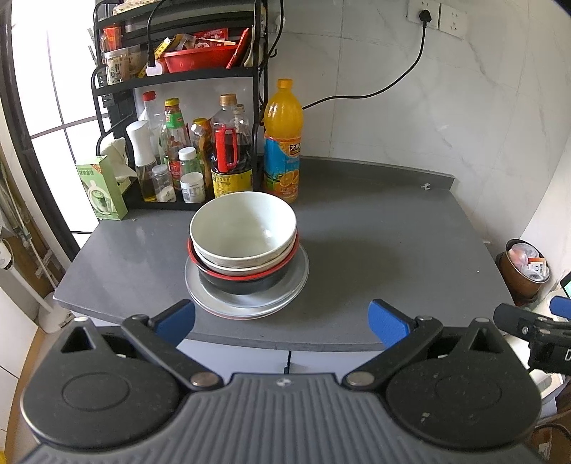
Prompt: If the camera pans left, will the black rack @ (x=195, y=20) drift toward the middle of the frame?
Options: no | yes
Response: yes

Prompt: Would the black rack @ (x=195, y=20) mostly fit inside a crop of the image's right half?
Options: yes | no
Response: no

